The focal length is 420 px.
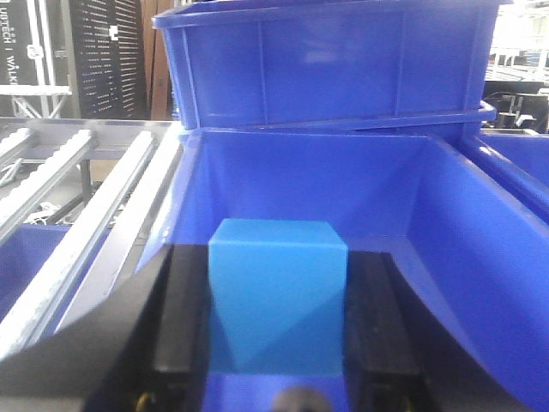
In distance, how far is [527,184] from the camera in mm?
461

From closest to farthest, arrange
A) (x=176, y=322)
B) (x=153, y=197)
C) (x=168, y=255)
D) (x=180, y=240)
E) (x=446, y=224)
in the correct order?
(x=176, y=322), (x=168, y=255), (x=180, y=240), (x=446, y=224), (x=153, y=197)

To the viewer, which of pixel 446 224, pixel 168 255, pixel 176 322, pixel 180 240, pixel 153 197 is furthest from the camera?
pixel 153 197

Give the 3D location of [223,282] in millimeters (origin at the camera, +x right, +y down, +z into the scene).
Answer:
(-10, 24, 106)

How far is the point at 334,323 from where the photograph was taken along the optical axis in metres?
0.107

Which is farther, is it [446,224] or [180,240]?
[446,224]

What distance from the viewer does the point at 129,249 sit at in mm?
597

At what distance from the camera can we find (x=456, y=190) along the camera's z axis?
1.710 feet

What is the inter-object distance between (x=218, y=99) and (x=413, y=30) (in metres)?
0.277

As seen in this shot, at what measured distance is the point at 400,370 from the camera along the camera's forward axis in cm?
7.4

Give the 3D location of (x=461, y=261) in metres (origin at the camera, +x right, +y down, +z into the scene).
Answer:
(0.235, 0.087, 0.509)

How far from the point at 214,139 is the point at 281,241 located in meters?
0.499

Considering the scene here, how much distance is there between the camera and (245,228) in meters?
0.113

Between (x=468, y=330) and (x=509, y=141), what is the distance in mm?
288

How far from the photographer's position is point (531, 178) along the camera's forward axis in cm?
47.0

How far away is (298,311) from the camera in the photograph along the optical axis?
10.8cm

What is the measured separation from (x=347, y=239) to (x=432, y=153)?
0.175 metres

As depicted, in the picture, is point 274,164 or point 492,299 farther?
point 274,164

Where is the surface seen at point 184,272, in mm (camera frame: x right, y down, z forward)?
(-19, 21, 104)

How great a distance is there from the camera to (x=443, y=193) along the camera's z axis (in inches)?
21.73

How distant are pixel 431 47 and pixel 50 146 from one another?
88.9 centimetres

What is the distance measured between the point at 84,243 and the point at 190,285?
605 millimetres

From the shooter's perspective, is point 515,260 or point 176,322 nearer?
point 176,322
